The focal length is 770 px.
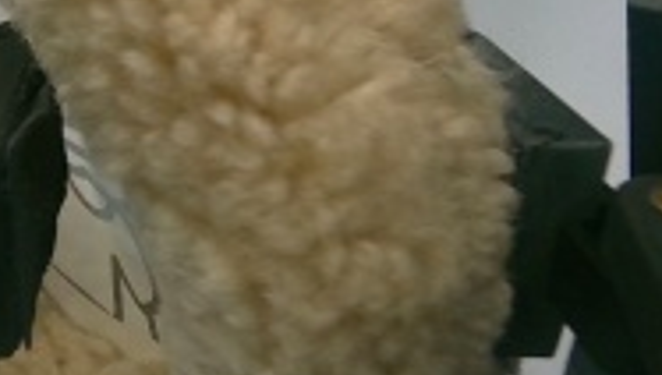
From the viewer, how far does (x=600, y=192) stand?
0.286ft

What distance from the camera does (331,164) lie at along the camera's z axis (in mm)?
70

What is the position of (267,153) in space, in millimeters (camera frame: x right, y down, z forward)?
(-6, -3, 69)

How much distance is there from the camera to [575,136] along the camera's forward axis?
86 millimetres

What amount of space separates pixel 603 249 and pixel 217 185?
39mm

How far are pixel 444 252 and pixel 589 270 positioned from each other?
0.053 ft

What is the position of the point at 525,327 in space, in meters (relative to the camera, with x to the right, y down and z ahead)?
(0.020, 0.015, 0.091)

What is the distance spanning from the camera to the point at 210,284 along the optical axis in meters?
0.072

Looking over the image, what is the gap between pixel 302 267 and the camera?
0.072 metres

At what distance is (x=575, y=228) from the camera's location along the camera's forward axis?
0.087m

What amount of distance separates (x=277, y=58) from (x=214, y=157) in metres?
0.010

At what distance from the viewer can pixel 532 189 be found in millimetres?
85

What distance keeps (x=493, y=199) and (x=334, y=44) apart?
24mm

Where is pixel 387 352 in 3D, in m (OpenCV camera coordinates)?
(0.005, 0.016, 0.078)

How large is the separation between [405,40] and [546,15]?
0.140 m

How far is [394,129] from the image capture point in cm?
7.2

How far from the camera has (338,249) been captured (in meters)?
0.072
